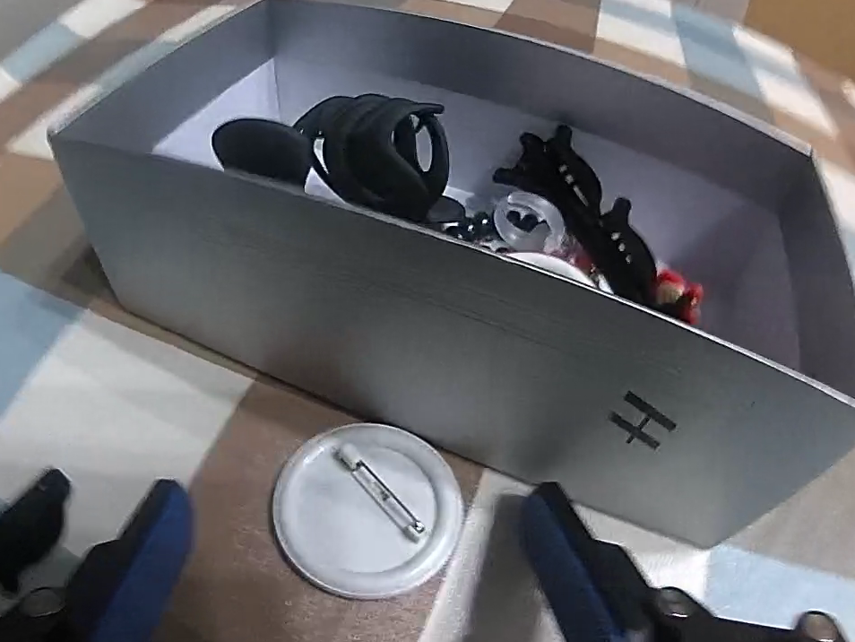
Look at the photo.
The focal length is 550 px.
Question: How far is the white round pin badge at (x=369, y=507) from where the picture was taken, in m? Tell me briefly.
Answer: From the lens, the white round pin badge at (x=369, y=507) is about 0.122 meters away.

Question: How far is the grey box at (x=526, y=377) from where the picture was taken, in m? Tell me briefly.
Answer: From the lens, the grey box at (x=526, y=377) is about 0.098 meters away.

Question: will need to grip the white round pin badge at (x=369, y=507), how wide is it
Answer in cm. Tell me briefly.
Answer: The white round pin badge at (x=369, y=507) is roughly 4.3 centimeters across.

